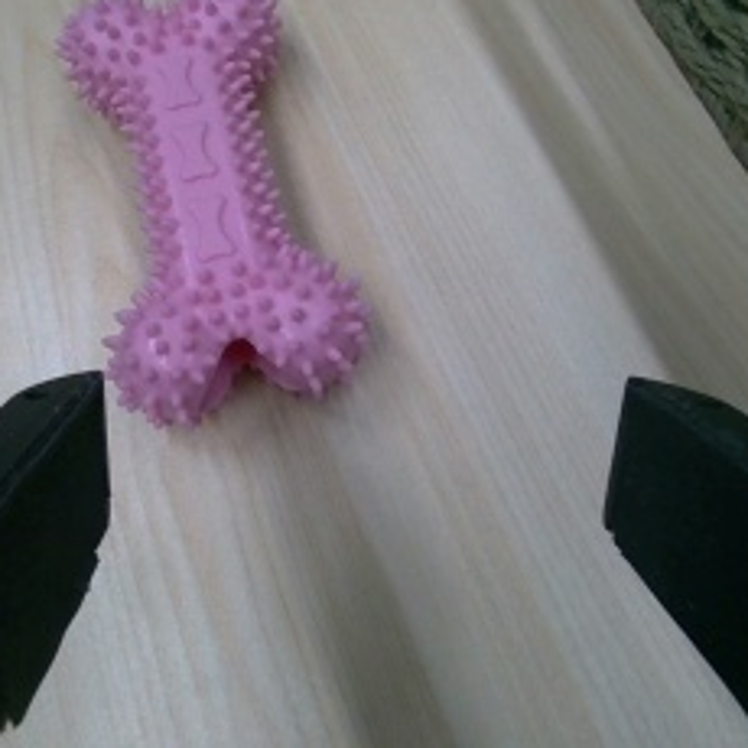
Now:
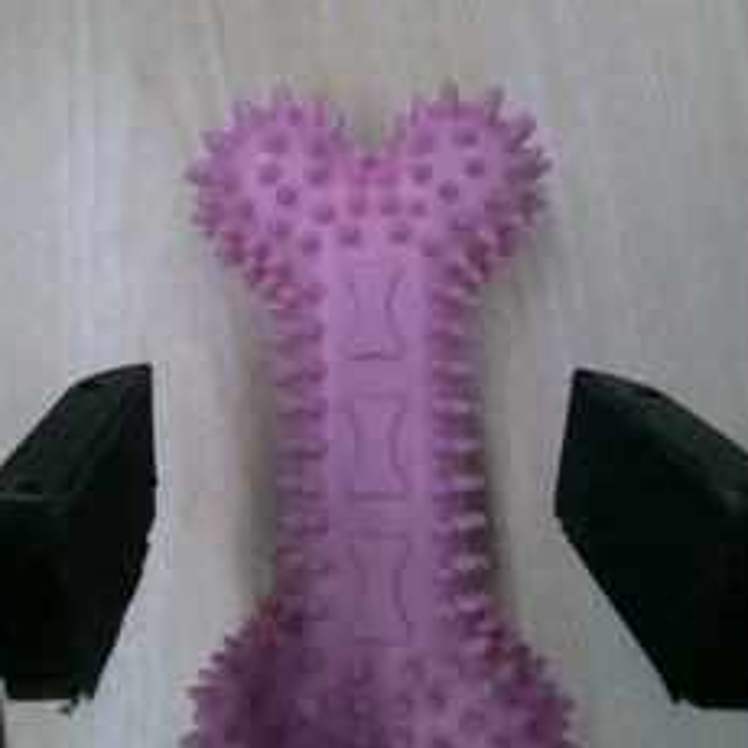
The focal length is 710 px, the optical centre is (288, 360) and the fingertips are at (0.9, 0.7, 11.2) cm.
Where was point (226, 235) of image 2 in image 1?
[82, 73]
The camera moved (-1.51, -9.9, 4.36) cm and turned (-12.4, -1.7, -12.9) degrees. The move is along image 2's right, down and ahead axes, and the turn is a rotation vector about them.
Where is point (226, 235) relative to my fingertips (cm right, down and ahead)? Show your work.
Same point in image 1: (82, 73)
Lens distortion: small
With the camera's turn undone = (82, 73) rotated by (12.4, 1.7, 12.9) degrees = (175, -166)
Parallax in y = -166 - 235 = -401 px
Pixels from centre = -166 - 360 = -526 px
Depth = (focal length * move down - pixels from centre * move ahead) / parallax = (710 * (-9.9) - (-526) * 4.36) / (-401) = (-7029 - (-2293.36)) / (-401) = -4735.64 / (-401) = 11.8 cm
Right of the camera = (x - centre x) * depth / focal length = (226 - 288) * 11.8 / 710 = -1.0 cm
Down from the camera = (y - centre y) * depth / focal length = (235 - 360) * 11.8 / 710 = -2.1 cm
From the fingertips = (right, down, depth) - fingertips = (-1.0, -2.1, 11.8) - (0.9, 0.7, 11.2) = (-1.9, -2.8, 0.6) cm
Would closing now pinch that exact spot? no
